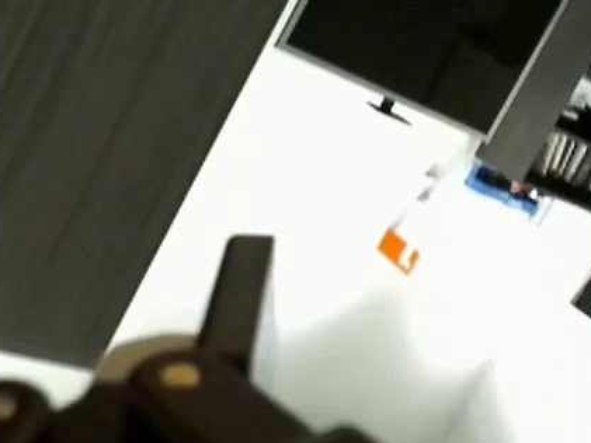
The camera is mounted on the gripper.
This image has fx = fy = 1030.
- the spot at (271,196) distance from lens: 407 centimetres.
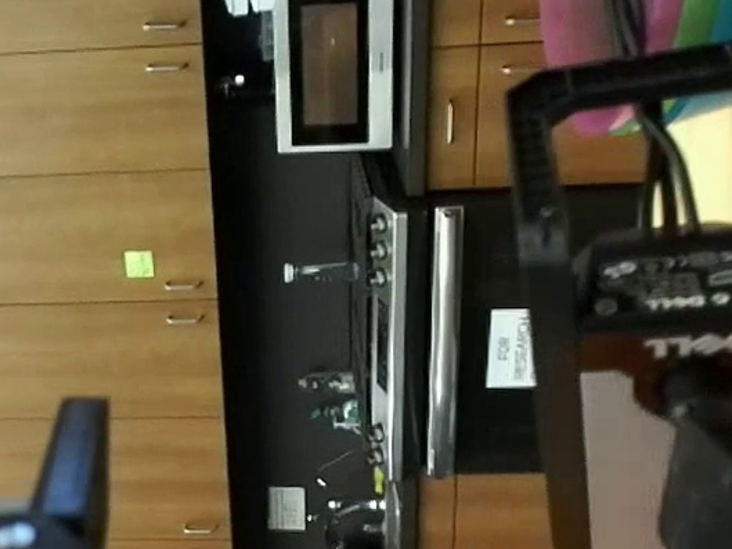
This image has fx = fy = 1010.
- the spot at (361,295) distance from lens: 251 centimetres.
